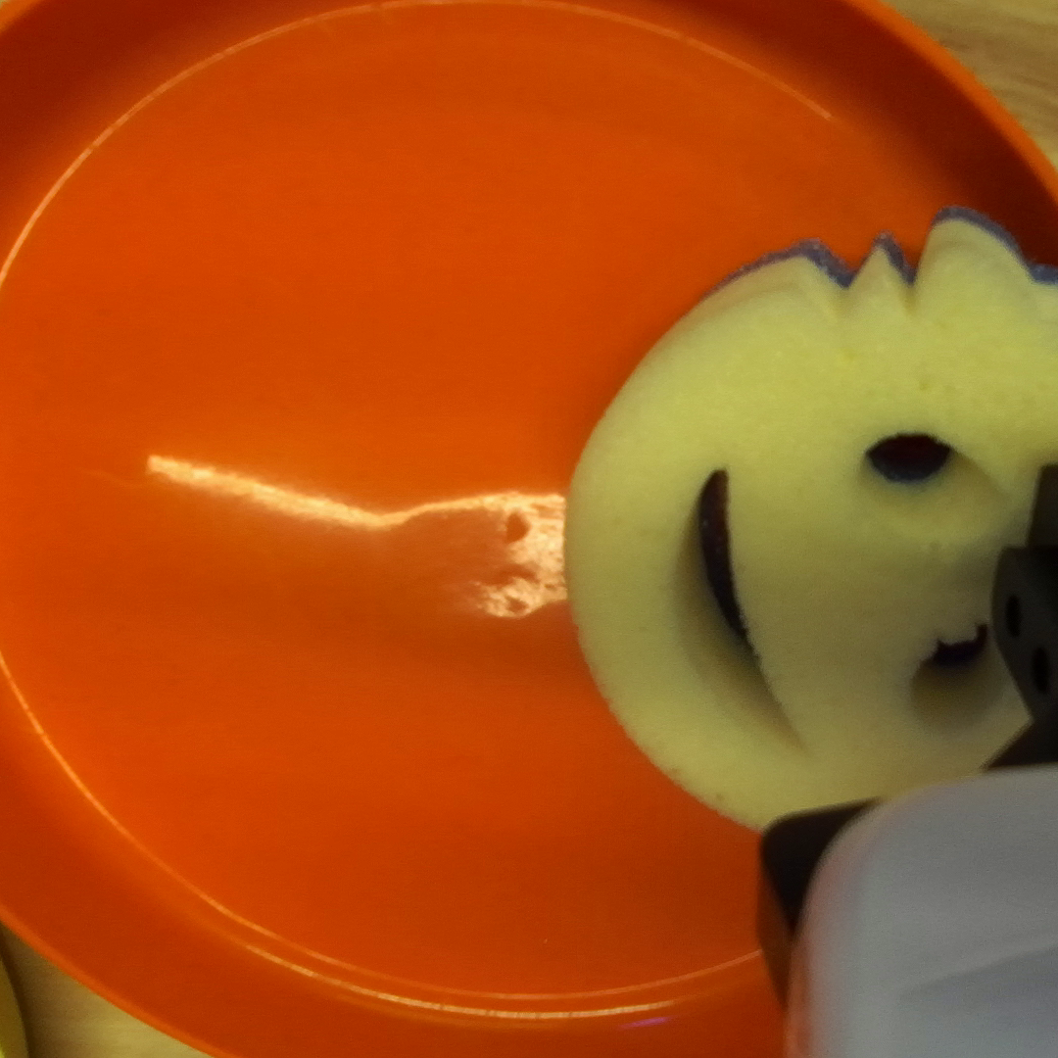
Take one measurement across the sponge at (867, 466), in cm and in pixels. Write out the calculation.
True span ≈ 10.5 cm
Opposite edges: (694, 795), (996, 224)
Apparent span = √((996 − 694)² + (795 − 224)²) = 646 px
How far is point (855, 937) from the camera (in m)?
0.069
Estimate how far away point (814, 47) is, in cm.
17.0
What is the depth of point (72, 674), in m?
0.219
